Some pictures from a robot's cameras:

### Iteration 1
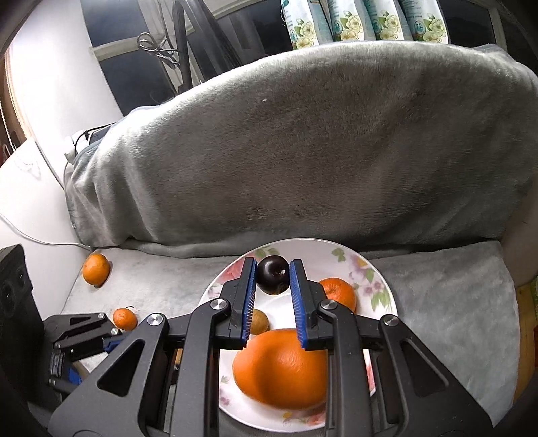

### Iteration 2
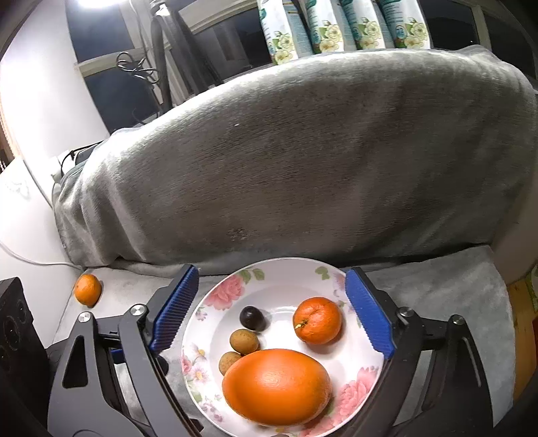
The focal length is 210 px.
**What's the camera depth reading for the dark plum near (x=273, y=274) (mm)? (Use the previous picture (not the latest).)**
117 mm

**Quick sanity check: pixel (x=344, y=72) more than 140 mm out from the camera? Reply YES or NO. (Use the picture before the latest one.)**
NO

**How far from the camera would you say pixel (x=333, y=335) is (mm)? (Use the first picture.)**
64 mm

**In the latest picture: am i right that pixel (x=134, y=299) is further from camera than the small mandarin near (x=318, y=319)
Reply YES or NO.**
YES

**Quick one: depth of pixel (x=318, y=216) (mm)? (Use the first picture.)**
187 mm

